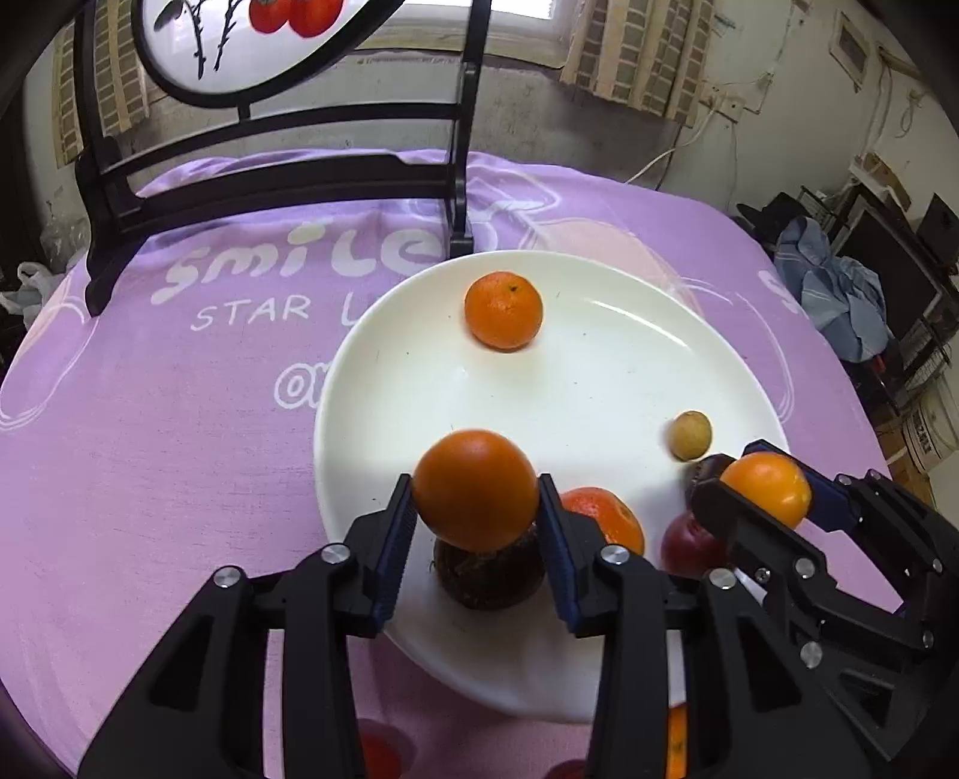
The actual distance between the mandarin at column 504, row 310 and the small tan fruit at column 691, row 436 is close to 11.9 cm.
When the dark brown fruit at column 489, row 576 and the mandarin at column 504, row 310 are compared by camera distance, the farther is the mandarin.
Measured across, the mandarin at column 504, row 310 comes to 4.4 cm.
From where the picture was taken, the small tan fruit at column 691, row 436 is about 16.8 cm away.
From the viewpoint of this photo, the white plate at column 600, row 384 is 20.5 cm away.
